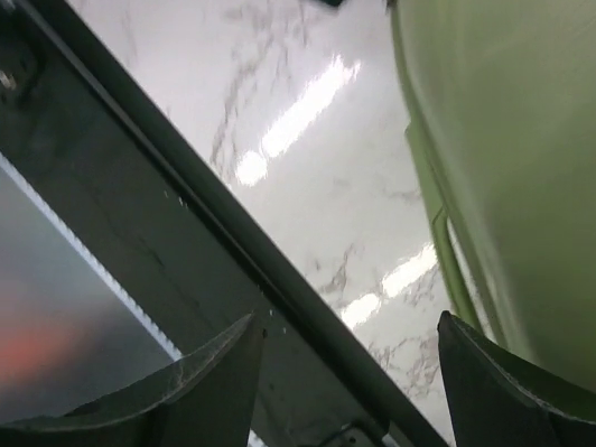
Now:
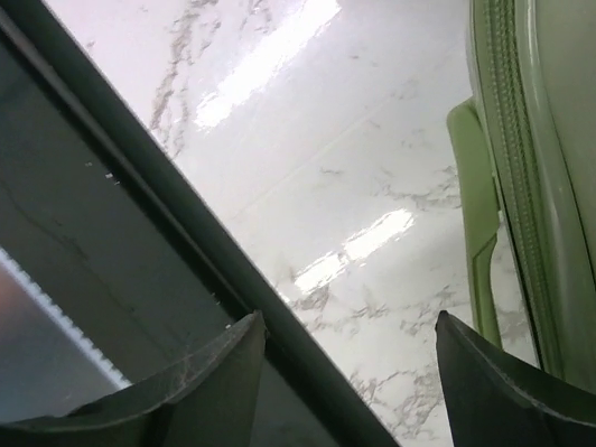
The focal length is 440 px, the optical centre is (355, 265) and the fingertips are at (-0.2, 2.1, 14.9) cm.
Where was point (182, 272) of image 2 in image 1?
[234, 271]
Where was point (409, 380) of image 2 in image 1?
[416, 345]
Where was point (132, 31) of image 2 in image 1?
[197, 96]
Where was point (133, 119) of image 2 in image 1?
[198, 158]
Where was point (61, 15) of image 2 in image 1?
[148, 90]
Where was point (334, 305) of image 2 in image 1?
[351, 286]
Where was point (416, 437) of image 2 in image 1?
[427, 396]
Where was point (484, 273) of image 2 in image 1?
[444, 238]
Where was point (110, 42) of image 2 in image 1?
[182, 105]
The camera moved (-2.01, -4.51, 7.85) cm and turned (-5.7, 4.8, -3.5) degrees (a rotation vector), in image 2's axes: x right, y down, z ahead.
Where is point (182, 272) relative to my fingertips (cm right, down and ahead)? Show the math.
Match in image 1: (234, 271)
Lens distortion: small
With the camera's turn undone = (234, 271) rotated by (5.7, -4.8, 3.5) degrees = (194, 218)
Disparity in y = 218 - 272 = -54 px
Pixels from centre = 218 - 265 = -47 px
Depth = (focal length * move down - pixels from centre * move ahead) / disparity = (440 * (-4.51) - (-47) * 7.85) / (-54) = (-1984.4 - (-368.95)) / (-54) = -1615.45 / (-54) = 29.9 cm
Right of the camera = (x - centre x) * depth / focal length = (182 - 355) * 29.9 / 440 = -11.8 cm
Down from the camera = (y - centre y) * depth / focal length = (272 - 265) * 29.9 / 440 = 0.5 cm
From the fingertips = (right, down, depth) - fingertips = (-11.8, 0.5, 29.9) - (-0.2, 2.1, 14.9) = (-11.6, -1.6, 15.0) cm
If I closed now, would that point be between the fingertips? no
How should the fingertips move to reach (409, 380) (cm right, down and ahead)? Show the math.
Match in image 1: (416, 345)
Lens distortion: small
With the camera's turn undone = (416, 345) rotated by (5.7, -4.8, 3.5) degrees = (375, 302)
Disparity in y = 302 - 380 = -78 px
Pixels from centre = 302 - 265 = 37 px
Depth = (focal length * move down - pixels from centre * move ahead) / disparity = (440 * (-4.51) - 37 * 7.85) / (-78) = (-1984.4 - 290.45) / (-78) = -2274.85 / (-78) = 29.2 cm
Right of the camera = (x - centre x) * depth / focal length = (409 - 355) * 29.2 / 440 = 3.6 cm
Down from the camera = (y - centre y) * depth / focal length = (380 - 265) * 29.2 / 440 = 7.6 cm
From the fingertips = (right, down, depth) - fingertips = (3.6, 7.6, 29.2) - (-0.2, 2.1, 14.9) = (3.8, 5.5, 14.3) cm
If I closed now, would that point be between the fingertips? no
